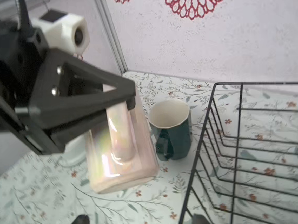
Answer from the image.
(1) I'm checking: the dark teal mug at (x=171, y=135) further than 0.17 m from the camera?
1) Yes
2) No
Solution: 1
(2) distance the spot at pixel (x=46, y=81) and the dark teal mug at (x=171, y=135)
1) 0.88 m
2) 0.24 m
3) 0.46 m
4) 1.68 m
Solution: 2
(3) is the tall pale pink mug at (x=123, y=159) further away than 0.1 m from cam
1) No
2) Yes
Solution: 2
